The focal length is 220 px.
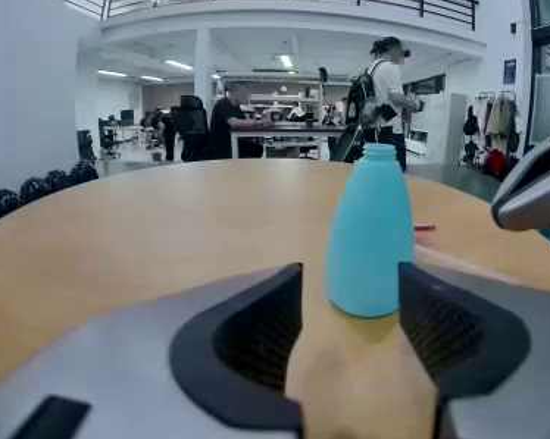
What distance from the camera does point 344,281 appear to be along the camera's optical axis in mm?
171

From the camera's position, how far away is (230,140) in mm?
2132

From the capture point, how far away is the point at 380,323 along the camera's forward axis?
0.561ft

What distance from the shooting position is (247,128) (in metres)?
1.988

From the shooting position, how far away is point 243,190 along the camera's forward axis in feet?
1.686

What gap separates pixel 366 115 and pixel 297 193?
134.5 cm

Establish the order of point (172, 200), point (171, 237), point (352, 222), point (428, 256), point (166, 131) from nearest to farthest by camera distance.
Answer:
1. point (352, 222)
2. point (428, 256)
3. point (171, 237)
4. point (172, 200)
5. point (166, 131)

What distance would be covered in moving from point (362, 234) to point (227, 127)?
212.7cm

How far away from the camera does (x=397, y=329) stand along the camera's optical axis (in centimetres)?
16.2

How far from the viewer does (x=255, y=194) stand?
1.602ft

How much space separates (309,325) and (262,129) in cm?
201.2

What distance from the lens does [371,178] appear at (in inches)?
5.21

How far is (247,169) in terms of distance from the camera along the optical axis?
695mm

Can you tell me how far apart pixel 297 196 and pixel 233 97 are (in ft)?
6.600

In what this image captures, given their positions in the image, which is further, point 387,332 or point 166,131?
point 166,131

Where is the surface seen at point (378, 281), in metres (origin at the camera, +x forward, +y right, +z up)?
(0.155, 0.073, -0.049)

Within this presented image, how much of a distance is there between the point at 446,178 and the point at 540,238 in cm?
325.8

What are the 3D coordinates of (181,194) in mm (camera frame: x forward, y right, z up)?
(496, -202, 47)

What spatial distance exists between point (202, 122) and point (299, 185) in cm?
222.9

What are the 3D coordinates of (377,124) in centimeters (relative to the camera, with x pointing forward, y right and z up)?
(145.8, 76.2, 72.1)

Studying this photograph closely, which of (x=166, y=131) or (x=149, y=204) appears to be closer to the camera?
(x=149, y=204)

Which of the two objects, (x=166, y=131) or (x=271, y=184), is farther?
(x=166, y=131)

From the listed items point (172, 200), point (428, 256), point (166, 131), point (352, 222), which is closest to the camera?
point (352, 222)
